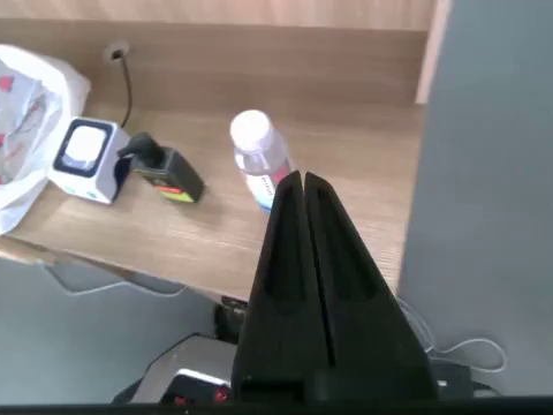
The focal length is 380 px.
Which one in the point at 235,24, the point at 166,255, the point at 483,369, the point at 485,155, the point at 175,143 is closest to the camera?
the point at 166,255

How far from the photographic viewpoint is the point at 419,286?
1131mm

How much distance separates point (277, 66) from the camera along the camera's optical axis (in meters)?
0.648

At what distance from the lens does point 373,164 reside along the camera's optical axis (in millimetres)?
536

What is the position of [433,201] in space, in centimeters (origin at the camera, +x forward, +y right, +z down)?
(121.6, 50.3, -2.1)

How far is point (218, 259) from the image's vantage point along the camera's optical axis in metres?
0.519

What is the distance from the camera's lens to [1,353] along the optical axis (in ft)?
4.332

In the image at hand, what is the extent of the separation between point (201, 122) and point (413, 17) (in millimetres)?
377

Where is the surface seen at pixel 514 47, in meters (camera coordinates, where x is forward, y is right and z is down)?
(1.357, 0.855, -0.574)

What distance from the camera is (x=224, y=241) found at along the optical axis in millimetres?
529

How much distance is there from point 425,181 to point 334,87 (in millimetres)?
756

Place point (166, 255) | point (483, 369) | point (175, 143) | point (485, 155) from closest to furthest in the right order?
point (166, 255) < point (175, 143) < point (483, 369) < point (485, 155)

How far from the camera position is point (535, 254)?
3.679ft

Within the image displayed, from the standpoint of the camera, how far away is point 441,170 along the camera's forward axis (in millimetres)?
1246

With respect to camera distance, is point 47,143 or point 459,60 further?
point 459,60

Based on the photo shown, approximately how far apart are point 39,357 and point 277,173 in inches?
52.49

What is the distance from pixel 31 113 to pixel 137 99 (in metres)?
0.221

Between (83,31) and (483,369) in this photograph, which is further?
(483,369)

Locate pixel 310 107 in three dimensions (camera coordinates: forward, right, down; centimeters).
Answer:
(59.6, 5.3, -15.8)

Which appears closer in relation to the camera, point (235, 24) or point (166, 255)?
point (166, 255)

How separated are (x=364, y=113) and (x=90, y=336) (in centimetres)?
120.6

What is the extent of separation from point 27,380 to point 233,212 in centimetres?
121.7

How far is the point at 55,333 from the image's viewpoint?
4.316 feet
